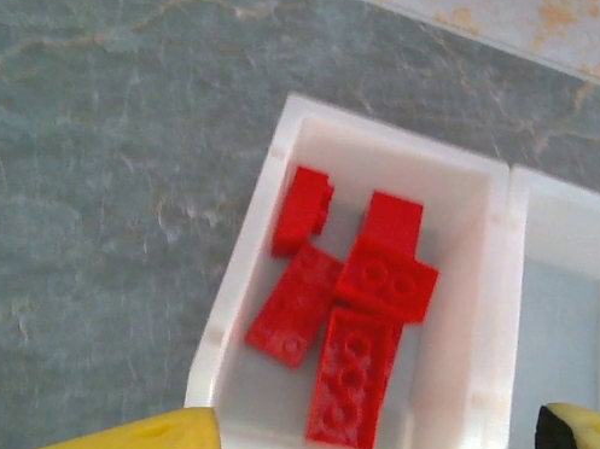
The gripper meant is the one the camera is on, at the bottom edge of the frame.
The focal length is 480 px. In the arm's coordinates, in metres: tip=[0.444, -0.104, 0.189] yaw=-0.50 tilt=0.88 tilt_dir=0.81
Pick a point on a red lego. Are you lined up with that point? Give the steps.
Red lego: at (284, 331)
Going straight down, the gripper lands at: (292, 441)
Gap right in the image ≈ -0.005 m
Gap up in the image ≈ 0.054 m
Image right, in the arm's axes = (cos(yaw), sin(yaw)) = (cos(-0.50), sin(-0.50)) = (0.878, -0.479)
Image up, in the arm's axes = (-sin(yaw), cos(yaw)) = (0.479, 0.878)
Move = gap right × image right + gap up × image up = -0.005 × (0.878, -0.479) + 0.054 × (0.479, 0.878) = (0.021, 0.050) m
Goal = tip + move = (0.444, -0.104) + (0.021, 0.050) = (0.465, -0.054) m
Distance to move = √(0.021² + 0.050²) = 0.054 m
Lined up (within 0.02 m)? 0.054 ≥ 0.02, so no
